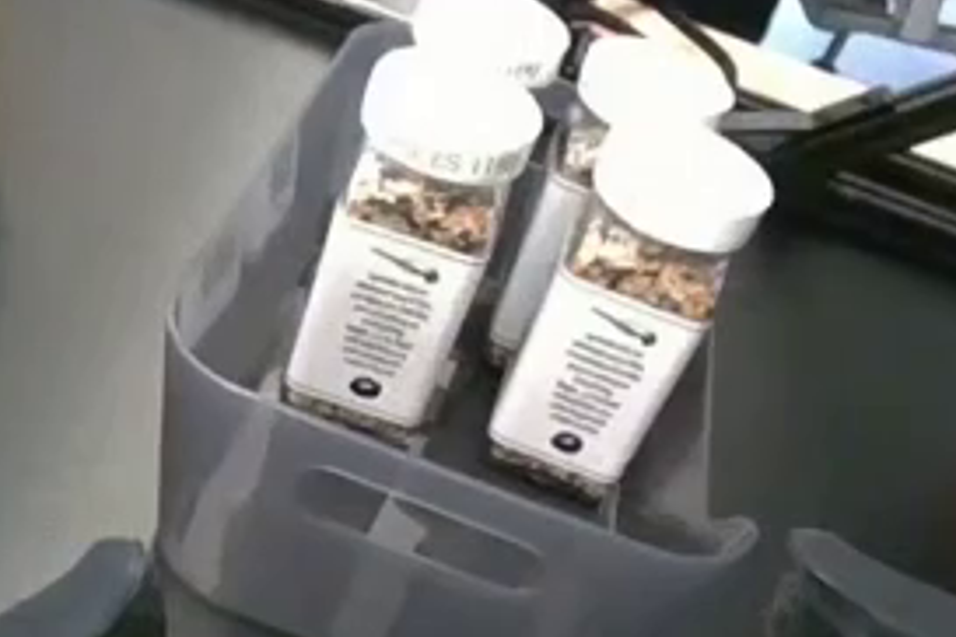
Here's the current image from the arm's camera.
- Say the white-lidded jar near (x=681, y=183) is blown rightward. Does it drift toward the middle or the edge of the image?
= the edge
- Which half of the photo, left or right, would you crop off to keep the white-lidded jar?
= left
